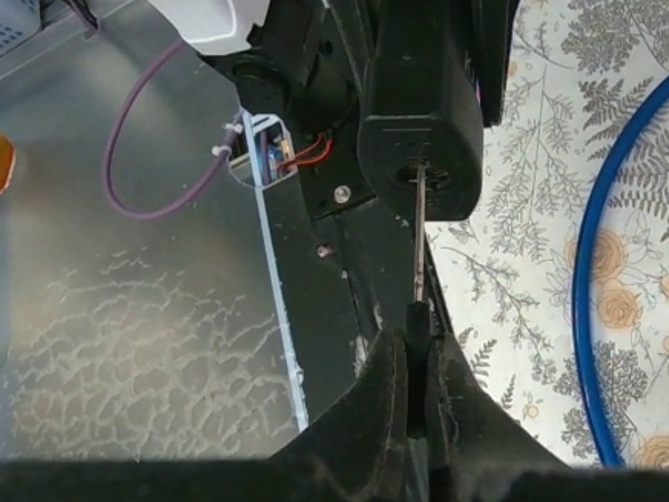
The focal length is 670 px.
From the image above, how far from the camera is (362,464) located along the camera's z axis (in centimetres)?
7.5

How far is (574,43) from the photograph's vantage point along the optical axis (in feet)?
1.629

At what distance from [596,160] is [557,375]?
0.518 ft

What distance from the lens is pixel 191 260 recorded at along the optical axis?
616 millimetres

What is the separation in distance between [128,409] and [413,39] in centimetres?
52.4

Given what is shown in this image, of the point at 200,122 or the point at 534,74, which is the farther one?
the point at 200,122

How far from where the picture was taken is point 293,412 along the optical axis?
0.518m

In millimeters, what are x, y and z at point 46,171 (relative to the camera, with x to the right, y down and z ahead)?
(-301, -84, 750)

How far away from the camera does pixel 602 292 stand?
43.3 cm

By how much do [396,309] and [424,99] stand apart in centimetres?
37.0

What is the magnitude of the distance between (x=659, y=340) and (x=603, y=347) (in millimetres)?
36

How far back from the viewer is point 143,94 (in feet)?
2.350

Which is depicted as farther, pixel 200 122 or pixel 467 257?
pixel 200 122

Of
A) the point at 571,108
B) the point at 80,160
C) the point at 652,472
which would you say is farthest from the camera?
the point at 80,160

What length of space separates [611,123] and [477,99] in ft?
1.149

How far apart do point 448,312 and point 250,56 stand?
227 mm

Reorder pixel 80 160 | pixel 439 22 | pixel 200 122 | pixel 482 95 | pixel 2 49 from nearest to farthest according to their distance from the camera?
pixel 439 22, pixel 482 95, pixel 200 122, pixel 80 160, pixel 2 49

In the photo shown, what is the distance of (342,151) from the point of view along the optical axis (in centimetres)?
56.2

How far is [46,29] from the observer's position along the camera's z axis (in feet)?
2.729

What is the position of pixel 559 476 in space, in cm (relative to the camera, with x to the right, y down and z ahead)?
(1.1, 1.1, 3.2)

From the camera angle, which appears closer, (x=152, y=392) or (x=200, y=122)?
(x=152, y=392)

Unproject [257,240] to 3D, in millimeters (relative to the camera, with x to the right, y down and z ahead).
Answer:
(-64, -9, 587)

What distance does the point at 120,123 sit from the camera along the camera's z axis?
71.9cm
